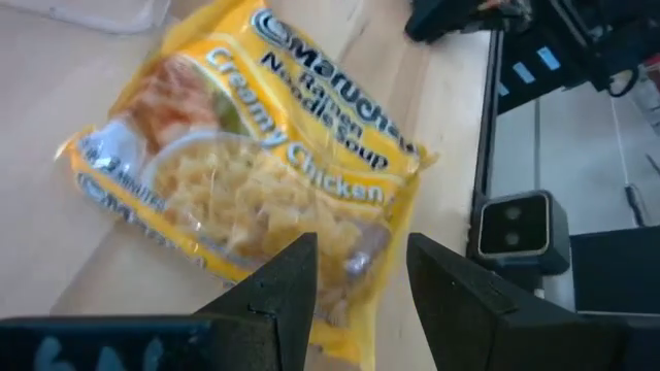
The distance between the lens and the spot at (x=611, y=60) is 511 mm.
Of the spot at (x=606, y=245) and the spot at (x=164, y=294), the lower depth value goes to the spot at (x=164, y=294).
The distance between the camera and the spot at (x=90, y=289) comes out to 110 mm.
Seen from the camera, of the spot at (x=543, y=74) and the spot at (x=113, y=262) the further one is the spot at (x=543, y=74).
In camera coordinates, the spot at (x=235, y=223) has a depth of 110 mm.
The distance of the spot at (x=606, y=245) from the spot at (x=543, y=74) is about 2057 mm.
